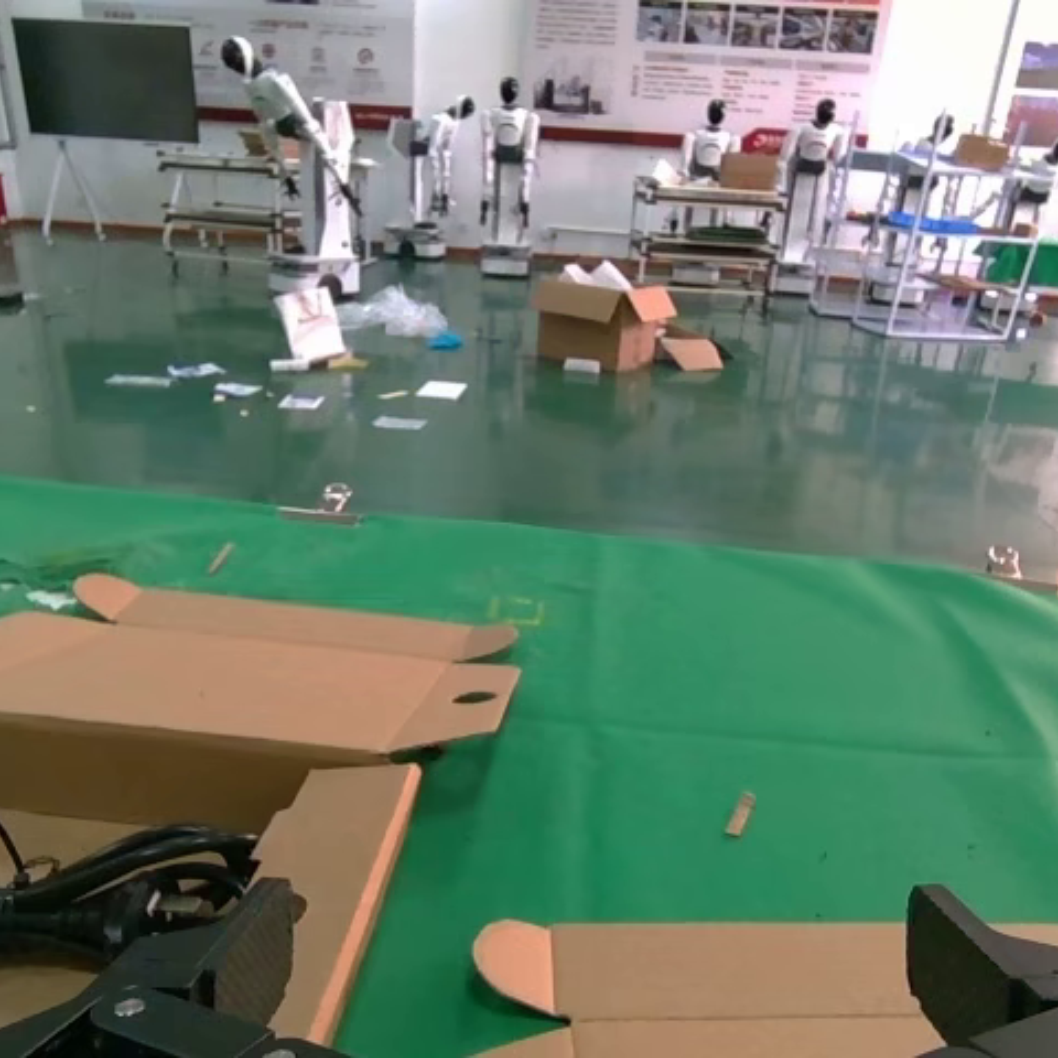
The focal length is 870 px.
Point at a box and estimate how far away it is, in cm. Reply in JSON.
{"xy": [600, 325], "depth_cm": 405.8}
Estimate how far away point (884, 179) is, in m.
5.261
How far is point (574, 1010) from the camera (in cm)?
33.0
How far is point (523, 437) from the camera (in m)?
3.267
